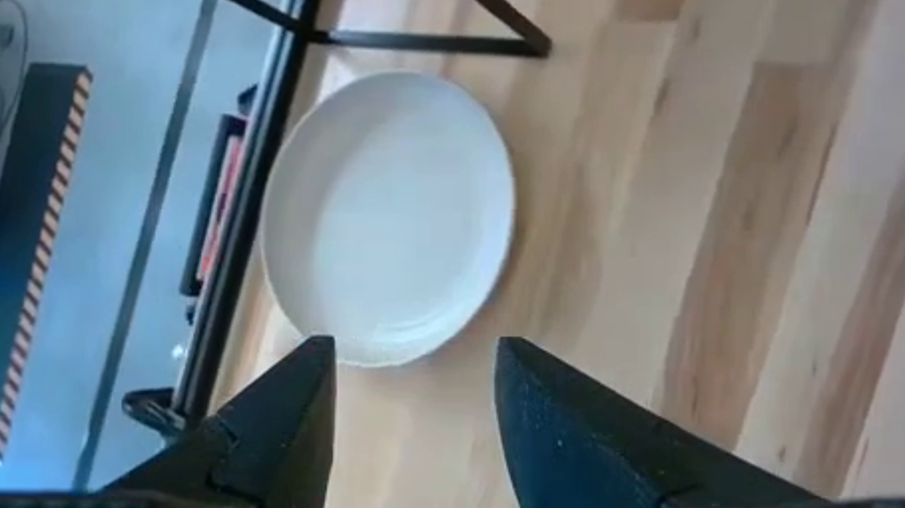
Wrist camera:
The gripper's remaining advance to be level with the cream plate seen at 391,218 is 33.9 centimetres.
